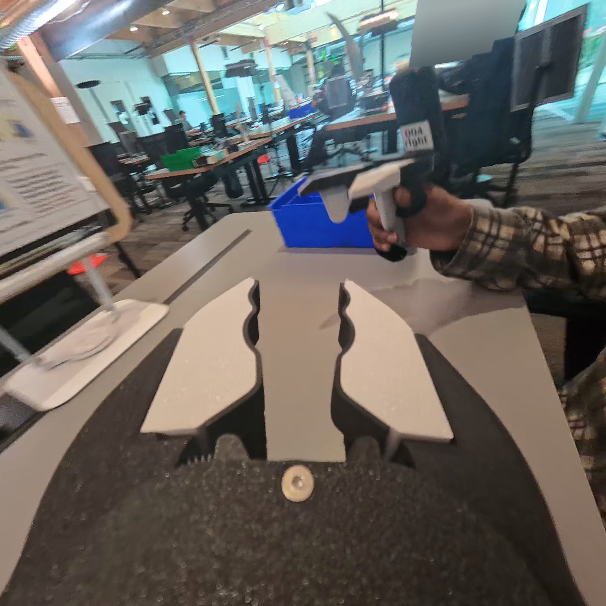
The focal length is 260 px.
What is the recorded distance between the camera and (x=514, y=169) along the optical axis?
4.685 ft

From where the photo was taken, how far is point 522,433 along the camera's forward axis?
0.236 metres

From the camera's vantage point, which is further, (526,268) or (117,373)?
(117,373)

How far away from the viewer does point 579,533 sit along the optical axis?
0.599 ft

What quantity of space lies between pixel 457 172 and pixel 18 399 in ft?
8.453

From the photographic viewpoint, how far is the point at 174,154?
220.7 centimetres

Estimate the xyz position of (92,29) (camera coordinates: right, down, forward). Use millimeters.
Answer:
(-3390, -4398, 4186)

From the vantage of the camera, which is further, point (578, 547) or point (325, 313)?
point (325, 313)

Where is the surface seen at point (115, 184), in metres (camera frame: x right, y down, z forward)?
(-2.576, -1.629, 3.590)

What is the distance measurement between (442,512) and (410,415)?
22mm

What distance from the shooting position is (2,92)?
1.081 ft

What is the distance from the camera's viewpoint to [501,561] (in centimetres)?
4.1

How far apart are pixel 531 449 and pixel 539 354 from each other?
0.373 ft

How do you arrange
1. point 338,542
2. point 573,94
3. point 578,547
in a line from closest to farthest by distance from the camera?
point 338,542 < point 578,547 < point 573,94

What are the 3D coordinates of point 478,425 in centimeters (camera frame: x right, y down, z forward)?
(4.3, 3.0, 6.5)

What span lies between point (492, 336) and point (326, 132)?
420.7 cm

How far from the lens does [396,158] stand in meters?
0.293

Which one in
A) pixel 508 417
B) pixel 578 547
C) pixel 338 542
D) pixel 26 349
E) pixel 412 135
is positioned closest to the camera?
pixel 338 542

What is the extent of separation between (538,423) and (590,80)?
5280 mm

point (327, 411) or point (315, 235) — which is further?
point (315, 235)

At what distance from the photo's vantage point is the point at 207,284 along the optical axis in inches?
21.74

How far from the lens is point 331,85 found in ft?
10.970

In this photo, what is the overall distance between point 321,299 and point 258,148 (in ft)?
9.853
